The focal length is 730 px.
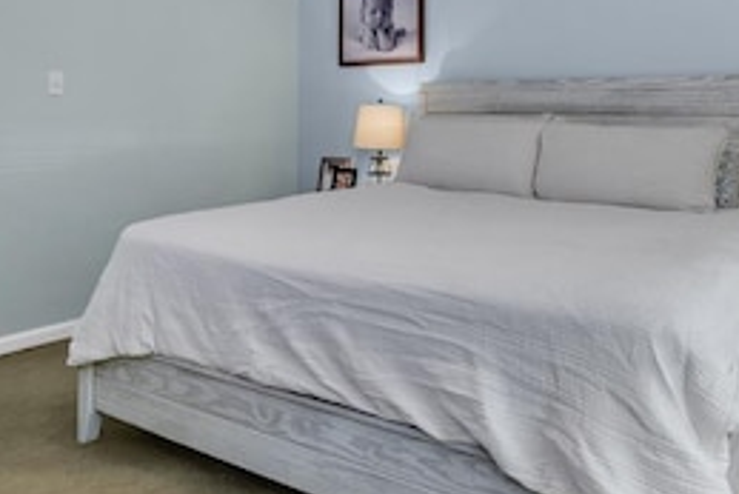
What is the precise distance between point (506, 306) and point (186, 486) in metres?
1.22

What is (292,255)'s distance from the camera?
2025 millimetres

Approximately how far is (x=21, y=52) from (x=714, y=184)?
3016 millimetres

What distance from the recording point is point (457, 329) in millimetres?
1663

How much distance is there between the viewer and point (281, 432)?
2.08 m

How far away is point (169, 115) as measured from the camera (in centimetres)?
396

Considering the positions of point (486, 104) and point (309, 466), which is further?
point (486, 104)

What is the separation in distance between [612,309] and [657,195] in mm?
1413

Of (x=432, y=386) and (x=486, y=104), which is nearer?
(x=432, y=386)

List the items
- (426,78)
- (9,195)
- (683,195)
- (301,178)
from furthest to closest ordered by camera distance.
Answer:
1. (301,178)
2. (426,78)
3. (9,195)
4. (683,195)

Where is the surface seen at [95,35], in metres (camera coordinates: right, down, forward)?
(-1.32, -1.05, 3.55)

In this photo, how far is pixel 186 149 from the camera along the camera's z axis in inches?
161

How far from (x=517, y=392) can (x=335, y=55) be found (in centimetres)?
328

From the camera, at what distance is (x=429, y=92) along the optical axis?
397 centimetres

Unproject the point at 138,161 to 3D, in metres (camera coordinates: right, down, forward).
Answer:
(-1.18, -0.48, 3.87)

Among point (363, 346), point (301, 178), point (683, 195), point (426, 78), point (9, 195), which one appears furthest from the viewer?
point (301, 178)

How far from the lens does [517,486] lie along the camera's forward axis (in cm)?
165

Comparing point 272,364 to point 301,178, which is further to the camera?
point 301,178

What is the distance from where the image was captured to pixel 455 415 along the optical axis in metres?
1.68

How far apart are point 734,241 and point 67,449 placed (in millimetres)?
2185

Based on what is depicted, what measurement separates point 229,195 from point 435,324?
2893 millimetres

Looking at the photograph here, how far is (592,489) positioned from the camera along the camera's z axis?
1481 mm

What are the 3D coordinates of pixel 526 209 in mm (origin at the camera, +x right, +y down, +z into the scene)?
(602, -156, 2730)
